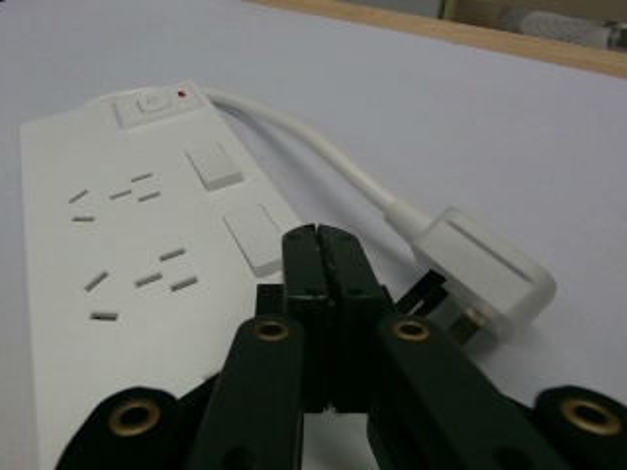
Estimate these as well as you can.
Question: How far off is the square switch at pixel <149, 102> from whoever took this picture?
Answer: 18.9 cm.

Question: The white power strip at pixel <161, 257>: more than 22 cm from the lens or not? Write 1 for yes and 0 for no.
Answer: 0

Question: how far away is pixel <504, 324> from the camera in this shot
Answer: 11.3 cm.

